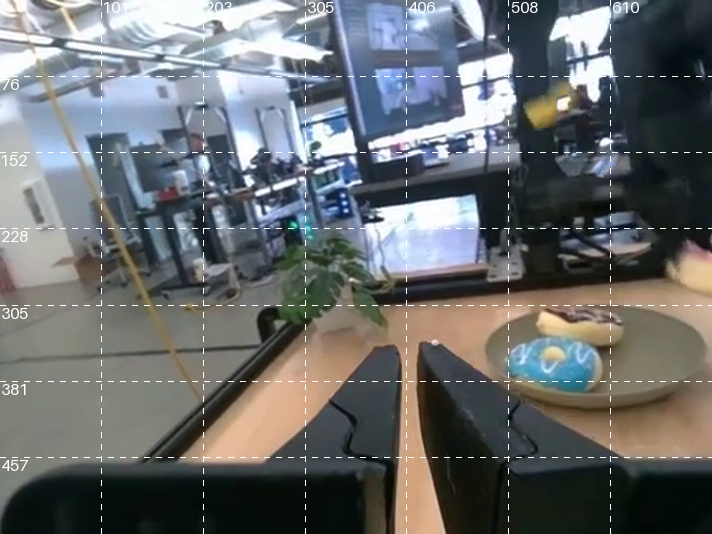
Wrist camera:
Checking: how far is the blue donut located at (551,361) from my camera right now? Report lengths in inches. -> The blue donut located at (551,361) sits 17.2 in from the camera.
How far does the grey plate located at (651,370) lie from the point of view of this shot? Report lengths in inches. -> The estimated depth of the grey plate located at (651,370) from the camera is 16.8 in.
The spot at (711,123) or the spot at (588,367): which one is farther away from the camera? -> Comparing the spot at (711,123) with the spot at (588,367), the object at greater depth is the spot at (588,367).
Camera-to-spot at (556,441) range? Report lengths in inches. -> The camera's distance to the spot at (556,441) comes out to 2.5 in.
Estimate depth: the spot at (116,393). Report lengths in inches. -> The spot at (116,393) appears at a camera distance of 98.3 in.
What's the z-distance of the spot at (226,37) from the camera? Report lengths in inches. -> Along the camera's viewing axis, the spot at (226,37) is 183.9 in out.
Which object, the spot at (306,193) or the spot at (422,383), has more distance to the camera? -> Between the spot at (422,383) and the spot at (306,193), the one that lies farther from the camera is the spot at (306,193).
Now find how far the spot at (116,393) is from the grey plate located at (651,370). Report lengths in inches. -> Measured in 3D, the distance from the grey plate located at (651,370) to the spot at (116,393) is 103.5 in.
